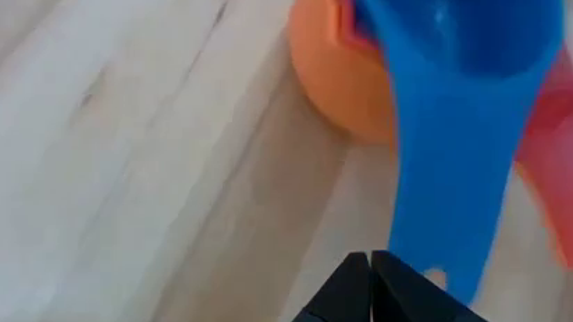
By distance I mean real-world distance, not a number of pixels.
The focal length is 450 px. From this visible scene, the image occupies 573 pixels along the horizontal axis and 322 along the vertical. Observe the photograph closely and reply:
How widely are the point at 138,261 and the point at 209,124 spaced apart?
0.167ft

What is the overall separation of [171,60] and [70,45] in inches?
1.23

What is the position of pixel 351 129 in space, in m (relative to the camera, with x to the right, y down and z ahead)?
(0.024, -0.011, 0.163)

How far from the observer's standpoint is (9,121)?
0.464 feet

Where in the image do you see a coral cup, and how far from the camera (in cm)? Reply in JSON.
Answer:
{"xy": [330, 71], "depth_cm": 13.9}

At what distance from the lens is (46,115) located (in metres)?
0.145

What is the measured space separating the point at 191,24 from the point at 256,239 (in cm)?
8.1

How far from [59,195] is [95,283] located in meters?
0.029

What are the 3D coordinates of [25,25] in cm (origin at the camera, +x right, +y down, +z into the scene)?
(-8.2, -4.2, 15.2)

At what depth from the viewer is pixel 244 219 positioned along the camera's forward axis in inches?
5.95

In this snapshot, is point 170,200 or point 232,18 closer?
point 170,200

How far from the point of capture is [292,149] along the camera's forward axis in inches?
6.45

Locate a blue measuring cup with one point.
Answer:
[462,22]

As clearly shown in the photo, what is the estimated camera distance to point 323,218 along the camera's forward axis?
0.521 feet

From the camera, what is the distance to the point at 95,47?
156mm

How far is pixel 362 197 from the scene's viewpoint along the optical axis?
16.5 centimetres

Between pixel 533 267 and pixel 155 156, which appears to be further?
pixel 533 267

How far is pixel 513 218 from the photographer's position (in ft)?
0.596

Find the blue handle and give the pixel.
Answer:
(442,265)
